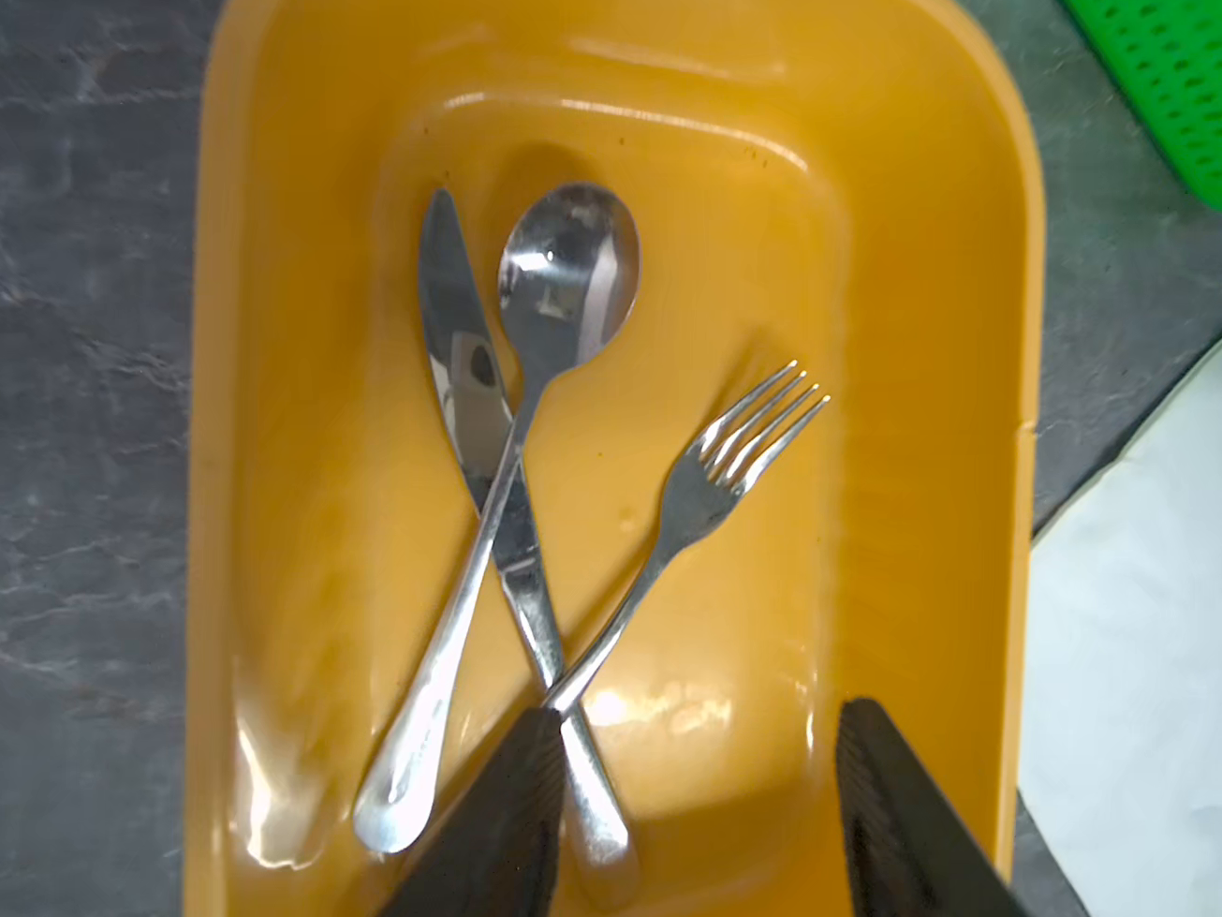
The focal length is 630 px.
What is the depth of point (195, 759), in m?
0.10
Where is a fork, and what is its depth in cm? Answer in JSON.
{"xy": [725, 460], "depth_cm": 19.0}
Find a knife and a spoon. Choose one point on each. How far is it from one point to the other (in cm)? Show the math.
Knife: pixel (463, 359), depth ≈ 16.3 cm
Spoon: pixel (569, 273), depth ≈ 15.7 cm
Difference in the image plane ≈ 3.5 cm
Depth difference = 16.3 - 15.7 = 0.6 cm
Total distance = sqrt(difference in the image plane^2 + depth difference^2) = sqrt(3.5^2 + 0.6^2) = 3.6 cm
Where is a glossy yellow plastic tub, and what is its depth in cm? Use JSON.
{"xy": [501, 23], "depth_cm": 14.2}
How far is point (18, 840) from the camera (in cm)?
14.0
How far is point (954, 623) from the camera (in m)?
0.16
